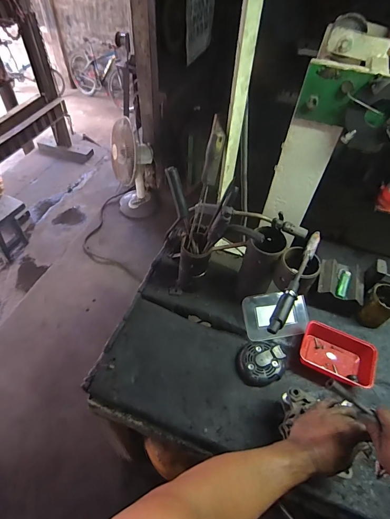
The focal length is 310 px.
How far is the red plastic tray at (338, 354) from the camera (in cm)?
77.8
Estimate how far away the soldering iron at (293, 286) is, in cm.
65.6
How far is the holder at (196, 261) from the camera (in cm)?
84.7
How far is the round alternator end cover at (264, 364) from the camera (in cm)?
77.1
